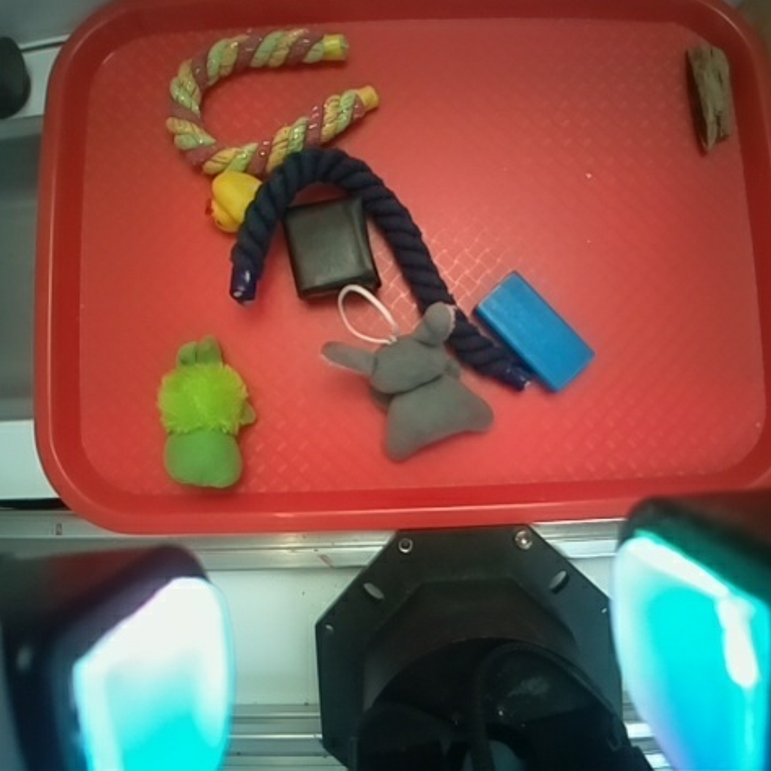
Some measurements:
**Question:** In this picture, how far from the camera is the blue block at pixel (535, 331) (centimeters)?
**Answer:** about 27.2 centimeters

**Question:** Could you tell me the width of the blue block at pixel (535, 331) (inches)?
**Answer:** about 1.2 inches

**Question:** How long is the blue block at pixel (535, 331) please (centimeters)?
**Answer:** about 6.1 centimeters

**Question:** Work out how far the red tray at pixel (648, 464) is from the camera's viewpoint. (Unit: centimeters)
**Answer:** about 28.5 centimeters

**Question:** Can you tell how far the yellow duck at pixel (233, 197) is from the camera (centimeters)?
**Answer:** about 26.1 centimeters

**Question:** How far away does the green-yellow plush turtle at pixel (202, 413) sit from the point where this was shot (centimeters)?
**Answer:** about 24.8 centimeters

